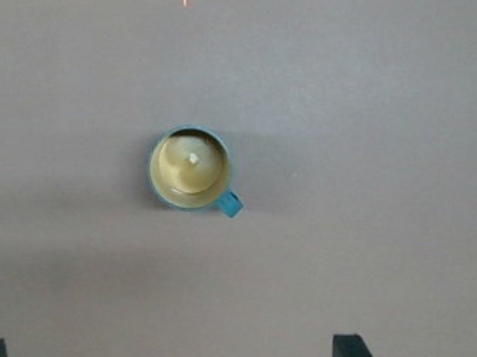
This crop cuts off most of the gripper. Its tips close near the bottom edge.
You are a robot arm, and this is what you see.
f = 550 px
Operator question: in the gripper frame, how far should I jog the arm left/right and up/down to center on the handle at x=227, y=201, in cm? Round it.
4 centimetres right, 5 centimetres down.
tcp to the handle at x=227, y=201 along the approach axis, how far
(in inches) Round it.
About 17 inches.
